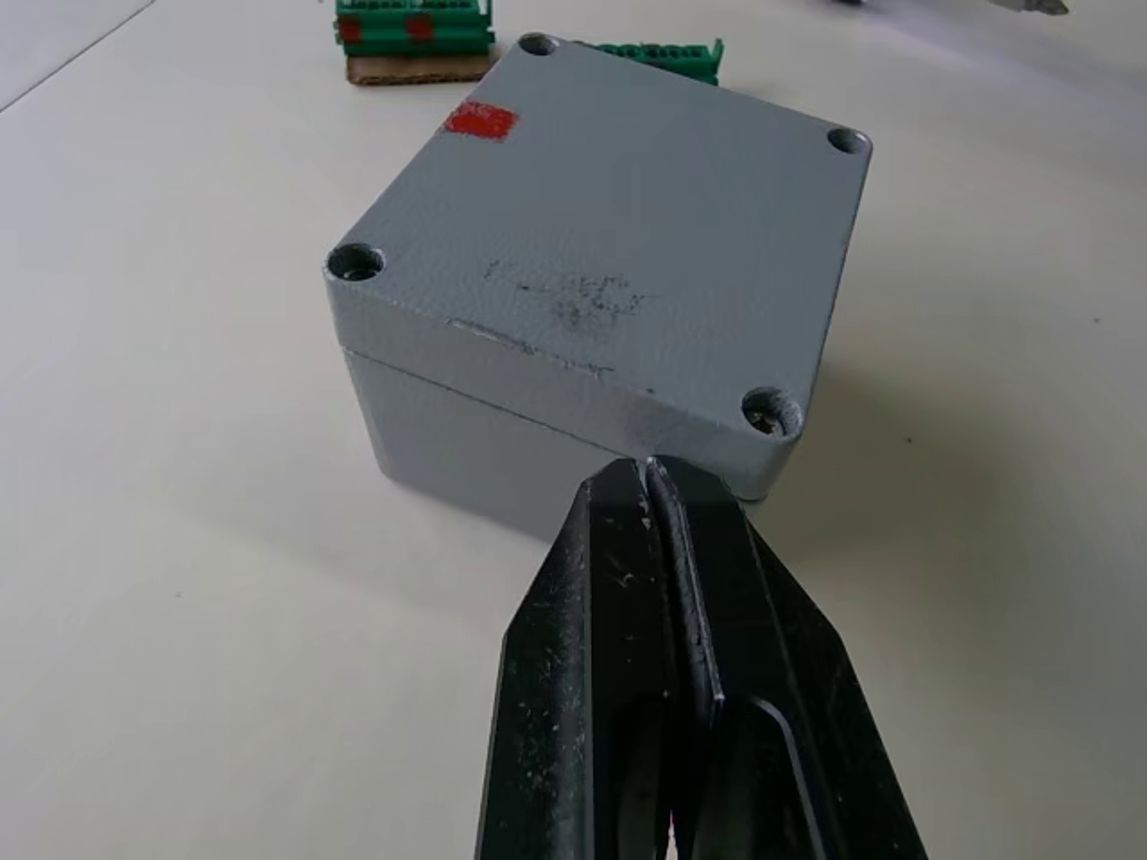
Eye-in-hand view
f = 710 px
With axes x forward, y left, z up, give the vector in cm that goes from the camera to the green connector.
(21.9, -3.7, 11.6)
